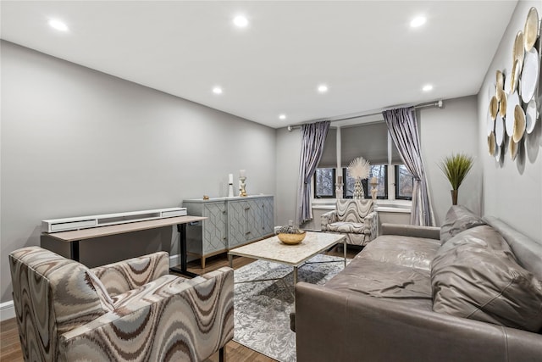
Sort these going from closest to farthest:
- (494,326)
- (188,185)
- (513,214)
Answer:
(494,326) < (513,214) < (188,185)

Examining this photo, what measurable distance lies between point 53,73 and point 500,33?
14.1ft

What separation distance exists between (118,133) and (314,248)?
2712 millimetres

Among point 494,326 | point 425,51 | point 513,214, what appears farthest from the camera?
point 425,51

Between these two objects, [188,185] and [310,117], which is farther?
[310,117]

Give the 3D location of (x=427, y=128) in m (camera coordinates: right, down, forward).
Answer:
(2.62, -0.88, 4.23)

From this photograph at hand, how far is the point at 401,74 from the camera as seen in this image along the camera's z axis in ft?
10.2

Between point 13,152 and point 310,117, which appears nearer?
point 13,152

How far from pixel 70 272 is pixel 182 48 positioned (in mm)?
2211

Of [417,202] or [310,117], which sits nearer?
[417,202]

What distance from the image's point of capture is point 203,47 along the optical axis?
8.07 feet

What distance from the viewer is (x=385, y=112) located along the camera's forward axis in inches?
177

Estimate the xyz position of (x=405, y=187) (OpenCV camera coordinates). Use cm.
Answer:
(246, 12, 464)

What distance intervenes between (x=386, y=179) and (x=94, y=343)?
15.8 ft

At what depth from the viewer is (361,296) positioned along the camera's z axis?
4.00 feet

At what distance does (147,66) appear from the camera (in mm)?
2848

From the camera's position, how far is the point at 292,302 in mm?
2492

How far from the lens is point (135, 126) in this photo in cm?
328

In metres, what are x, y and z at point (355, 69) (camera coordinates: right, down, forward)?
(1.00, -1.31, 2.99)

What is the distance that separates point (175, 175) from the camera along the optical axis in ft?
12.3

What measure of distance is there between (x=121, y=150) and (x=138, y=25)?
157 cm

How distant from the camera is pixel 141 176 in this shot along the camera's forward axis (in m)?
3.34

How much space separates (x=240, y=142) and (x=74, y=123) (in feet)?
9.00
